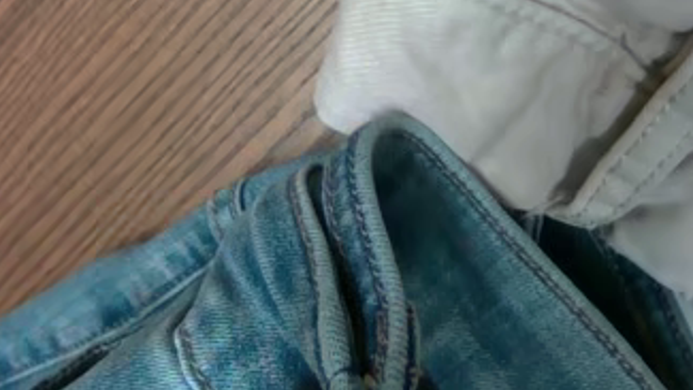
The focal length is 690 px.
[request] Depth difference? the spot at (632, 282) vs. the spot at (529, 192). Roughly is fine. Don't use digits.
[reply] twenty-seven millimetres
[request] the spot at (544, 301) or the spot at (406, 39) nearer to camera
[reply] the spot at (406, 39)
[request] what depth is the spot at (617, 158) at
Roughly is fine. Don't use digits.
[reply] one hundred twenty-two millimetres
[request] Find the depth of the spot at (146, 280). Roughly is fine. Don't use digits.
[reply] two hundred fourteen millimetres
